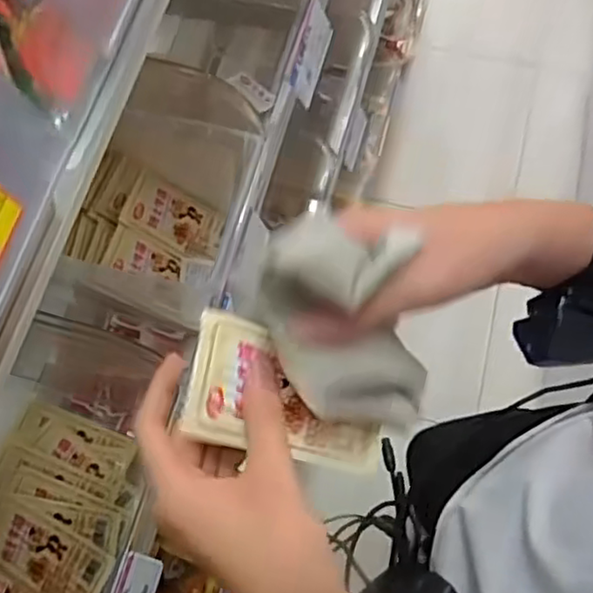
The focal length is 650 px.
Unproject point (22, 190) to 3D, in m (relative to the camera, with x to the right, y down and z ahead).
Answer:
(-0.100, -0.039, 0.236)

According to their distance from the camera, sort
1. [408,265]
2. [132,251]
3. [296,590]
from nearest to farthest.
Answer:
[296,590] → [408,265] → [132,251]

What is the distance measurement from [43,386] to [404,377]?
363 mm

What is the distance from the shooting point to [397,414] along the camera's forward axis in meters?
0.363

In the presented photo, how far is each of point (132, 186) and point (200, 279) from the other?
0.107 metres

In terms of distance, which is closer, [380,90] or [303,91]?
[303,91]

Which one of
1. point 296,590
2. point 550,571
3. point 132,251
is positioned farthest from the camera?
point 132,251

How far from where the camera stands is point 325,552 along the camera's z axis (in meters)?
0.294

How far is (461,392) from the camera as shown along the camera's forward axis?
1.187 metres

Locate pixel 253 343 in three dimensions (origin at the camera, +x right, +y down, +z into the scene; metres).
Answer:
(-0.023, 0.026, 0.351)

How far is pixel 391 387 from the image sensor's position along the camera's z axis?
372mm

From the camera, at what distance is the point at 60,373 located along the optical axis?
1.936 ft

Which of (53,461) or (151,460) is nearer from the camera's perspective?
(151,460)

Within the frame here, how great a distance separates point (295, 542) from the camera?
29.2 cm

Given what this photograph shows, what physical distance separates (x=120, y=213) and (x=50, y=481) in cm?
24.7

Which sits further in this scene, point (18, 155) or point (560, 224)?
point (560, 224)

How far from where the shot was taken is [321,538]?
297 mm

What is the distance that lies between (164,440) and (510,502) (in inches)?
10.93

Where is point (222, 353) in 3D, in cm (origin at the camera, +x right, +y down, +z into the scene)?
(-3.9, 3.0, 34.0)

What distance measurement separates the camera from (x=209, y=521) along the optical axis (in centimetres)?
28.7

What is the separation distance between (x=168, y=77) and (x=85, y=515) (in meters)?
0.368

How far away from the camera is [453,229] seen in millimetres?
359

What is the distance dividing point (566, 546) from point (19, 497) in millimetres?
399
